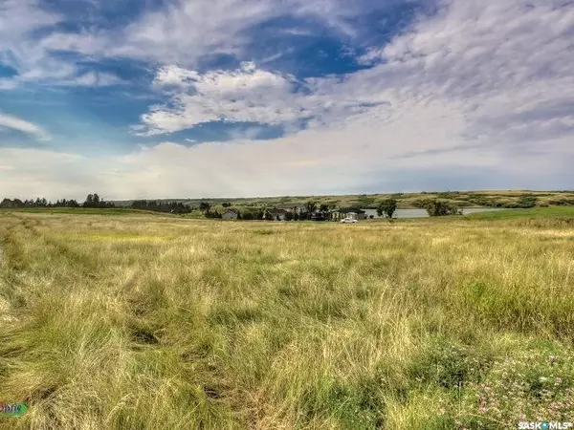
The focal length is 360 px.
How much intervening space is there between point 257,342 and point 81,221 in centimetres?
6935

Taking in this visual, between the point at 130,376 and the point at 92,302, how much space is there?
3524 millimetres

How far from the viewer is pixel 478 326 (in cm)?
526

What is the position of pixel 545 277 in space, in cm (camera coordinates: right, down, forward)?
(516, 125, 712)

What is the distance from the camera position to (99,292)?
7.82 meters

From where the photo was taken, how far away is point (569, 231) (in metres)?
31.2

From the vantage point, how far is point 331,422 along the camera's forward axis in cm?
301

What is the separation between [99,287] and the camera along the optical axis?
346 inches

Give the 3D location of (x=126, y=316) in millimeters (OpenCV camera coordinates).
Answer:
(-2847, 1810, 6348)

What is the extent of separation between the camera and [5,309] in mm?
6645

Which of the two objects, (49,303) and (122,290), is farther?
(122,290)

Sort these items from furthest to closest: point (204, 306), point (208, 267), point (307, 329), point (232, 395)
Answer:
point (208, 267)
point (204, 306)
point (307, 329)
point (232, 395)

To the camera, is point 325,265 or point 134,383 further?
point 325,265

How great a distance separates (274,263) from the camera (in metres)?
13.8

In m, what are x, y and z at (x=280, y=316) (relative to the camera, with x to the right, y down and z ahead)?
(-0.11, 1.80, 6.32)

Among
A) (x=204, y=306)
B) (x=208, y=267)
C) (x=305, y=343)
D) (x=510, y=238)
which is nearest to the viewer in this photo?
(x=305, y=343)

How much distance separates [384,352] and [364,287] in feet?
13.5

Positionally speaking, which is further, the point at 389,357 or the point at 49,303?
the point at 49,303

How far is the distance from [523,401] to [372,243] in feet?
56.1

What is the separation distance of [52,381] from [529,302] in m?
6.73

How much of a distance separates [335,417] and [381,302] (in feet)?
10.4

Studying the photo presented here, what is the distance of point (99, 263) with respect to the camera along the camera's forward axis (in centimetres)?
1357

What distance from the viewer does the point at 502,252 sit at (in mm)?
12742
